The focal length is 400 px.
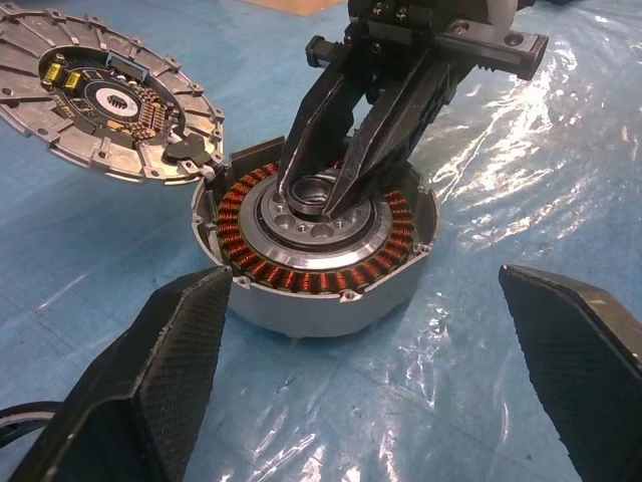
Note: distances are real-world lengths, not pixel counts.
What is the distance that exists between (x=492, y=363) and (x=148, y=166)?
0.472 ft

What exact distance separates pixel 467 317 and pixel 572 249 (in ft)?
0.239

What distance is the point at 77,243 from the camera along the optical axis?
0.175m

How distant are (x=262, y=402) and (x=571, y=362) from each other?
0.093m

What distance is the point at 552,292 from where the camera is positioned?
0.081m

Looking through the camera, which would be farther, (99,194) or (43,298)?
(99,194)

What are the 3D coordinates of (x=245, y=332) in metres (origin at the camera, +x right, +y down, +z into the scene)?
(-0.028, 0.034, 0.149)

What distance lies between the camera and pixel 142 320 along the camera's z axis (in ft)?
0.233

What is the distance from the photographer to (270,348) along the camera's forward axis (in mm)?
145

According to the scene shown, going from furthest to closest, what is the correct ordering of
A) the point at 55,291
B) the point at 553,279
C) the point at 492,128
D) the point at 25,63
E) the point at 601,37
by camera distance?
the point at 601,37 > the point at 492,128 > the point at 55,291 > the point at 25,63 > the point at 553,279

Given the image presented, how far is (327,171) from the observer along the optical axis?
16.8 centimetres

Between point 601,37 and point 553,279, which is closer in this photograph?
point 553,279

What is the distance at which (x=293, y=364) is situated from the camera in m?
0.141

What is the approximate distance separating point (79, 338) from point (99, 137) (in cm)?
7.4

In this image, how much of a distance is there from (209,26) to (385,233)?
32.6 centimetres

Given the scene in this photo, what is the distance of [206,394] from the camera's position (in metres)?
0.086

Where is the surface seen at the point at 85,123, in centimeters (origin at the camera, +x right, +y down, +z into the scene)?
(-8.6, -4.3, 14.3)

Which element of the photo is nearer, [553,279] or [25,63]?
[553,279]

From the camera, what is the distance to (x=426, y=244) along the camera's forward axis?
146 mm

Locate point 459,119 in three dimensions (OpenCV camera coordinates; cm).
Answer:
(9.4, -8.3, 26.7)

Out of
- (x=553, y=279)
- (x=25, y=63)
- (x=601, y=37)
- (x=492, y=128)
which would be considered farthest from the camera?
(x=601, y=37)

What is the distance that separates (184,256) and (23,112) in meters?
0.077

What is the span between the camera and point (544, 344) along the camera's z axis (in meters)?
0.084
